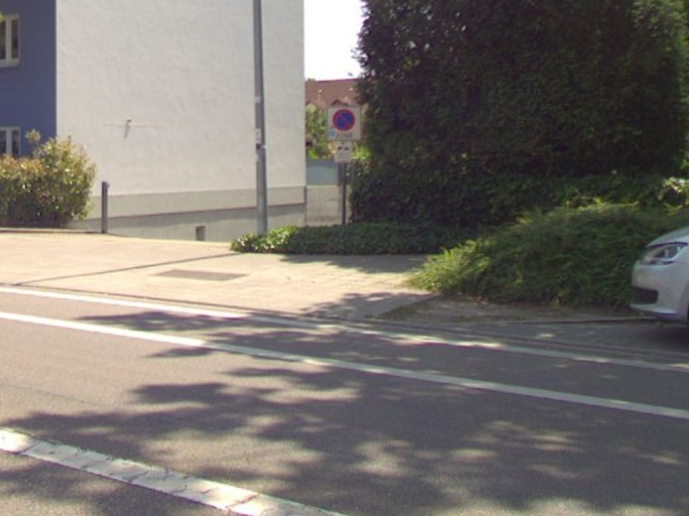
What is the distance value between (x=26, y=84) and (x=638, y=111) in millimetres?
13560

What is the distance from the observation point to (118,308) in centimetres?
1043

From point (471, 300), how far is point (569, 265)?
1.06 metres

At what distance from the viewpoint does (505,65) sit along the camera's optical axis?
51.3 ft

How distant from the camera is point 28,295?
11.4 metres

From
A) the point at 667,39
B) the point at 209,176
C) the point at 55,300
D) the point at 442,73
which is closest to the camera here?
the point at 55,300

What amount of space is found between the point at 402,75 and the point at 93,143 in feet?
33.3

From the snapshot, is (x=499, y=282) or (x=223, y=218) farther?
(x=223, y=218)

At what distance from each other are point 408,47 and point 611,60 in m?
2.82

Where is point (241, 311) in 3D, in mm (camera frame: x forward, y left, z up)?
(10799, 1077, -565)

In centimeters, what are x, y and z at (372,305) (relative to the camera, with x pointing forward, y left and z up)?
(1114, -25, -49)

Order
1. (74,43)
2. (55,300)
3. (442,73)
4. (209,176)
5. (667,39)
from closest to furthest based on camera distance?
(55,300), (667,39), (442,73), (74,43), (209,176)

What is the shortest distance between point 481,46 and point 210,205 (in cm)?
1235

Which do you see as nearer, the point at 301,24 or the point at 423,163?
the point at 423,163

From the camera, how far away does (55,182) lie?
21.9 meters

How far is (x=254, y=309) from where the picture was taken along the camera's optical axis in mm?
10852

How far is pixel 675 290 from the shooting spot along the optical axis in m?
9.10

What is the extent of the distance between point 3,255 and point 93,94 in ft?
28.1

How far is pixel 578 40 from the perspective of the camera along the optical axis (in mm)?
15325

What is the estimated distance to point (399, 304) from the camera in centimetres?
1129

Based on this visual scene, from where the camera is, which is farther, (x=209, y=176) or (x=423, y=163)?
(x=209, y=176)

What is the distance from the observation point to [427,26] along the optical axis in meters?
15.5

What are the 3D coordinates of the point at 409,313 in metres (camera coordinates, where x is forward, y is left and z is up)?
(10.69, -0.59, -0.53)
